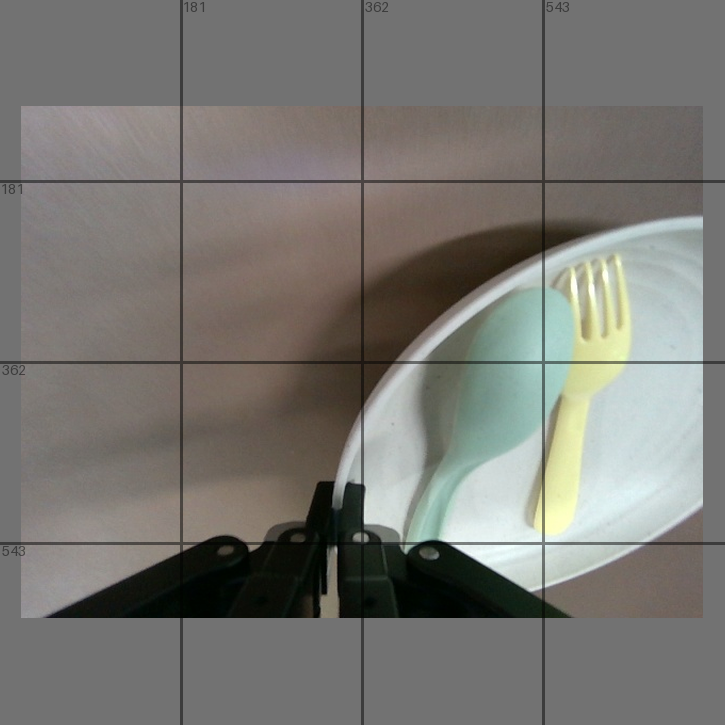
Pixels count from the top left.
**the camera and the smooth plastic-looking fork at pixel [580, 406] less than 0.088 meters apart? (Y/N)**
N

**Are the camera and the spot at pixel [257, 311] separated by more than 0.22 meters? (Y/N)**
N

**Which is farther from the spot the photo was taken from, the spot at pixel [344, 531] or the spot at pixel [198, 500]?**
spot at pixel [198, 500]

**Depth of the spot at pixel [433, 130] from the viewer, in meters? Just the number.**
0.122

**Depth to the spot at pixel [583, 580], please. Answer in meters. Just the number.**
0.281

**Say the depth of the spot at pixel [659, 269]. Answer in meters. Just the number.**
0.159

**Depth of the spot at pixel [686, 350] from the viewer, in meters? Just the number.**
0.183

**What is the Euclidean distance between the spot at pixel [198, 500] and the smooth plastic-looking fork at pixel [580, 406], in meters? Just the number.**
0.184

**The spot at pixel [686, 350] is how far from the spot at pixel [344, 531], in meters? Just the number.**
0.170

